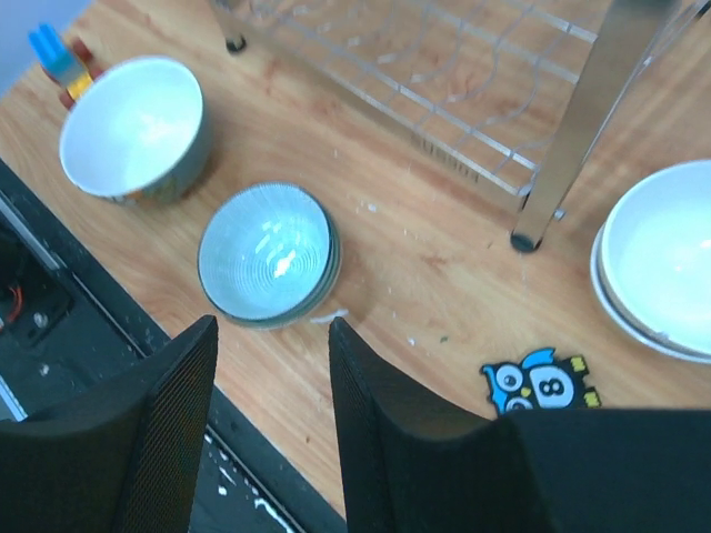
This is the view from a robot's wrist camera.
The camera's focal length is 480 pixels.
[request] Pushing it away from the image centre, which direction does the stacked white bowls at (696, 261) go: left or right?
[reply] right
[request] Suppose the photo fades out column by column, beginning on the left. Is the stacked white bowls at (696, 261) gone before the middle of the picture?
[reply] no
